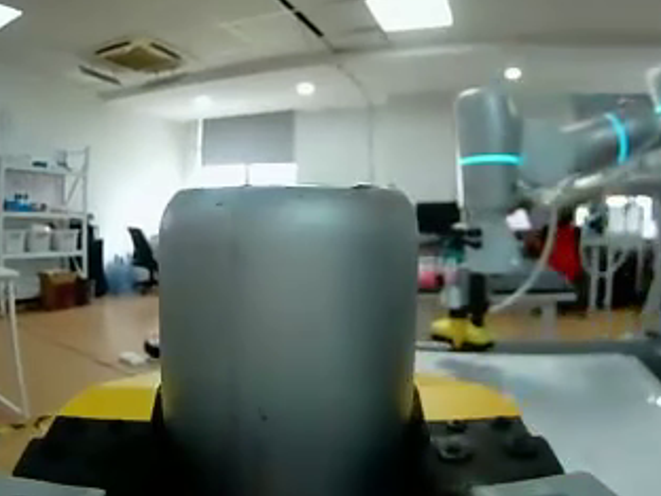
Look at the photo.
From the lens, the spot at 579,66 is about 383.3 cm away.
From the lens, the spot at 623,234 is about 392.0 cm away.
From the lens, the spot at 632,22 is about 288.2 cm away.
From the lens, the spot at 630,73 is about 382.3 cm away.
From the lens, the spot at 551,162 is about 66.9 cm away.
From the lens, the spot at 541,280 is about 176.5 cm away.
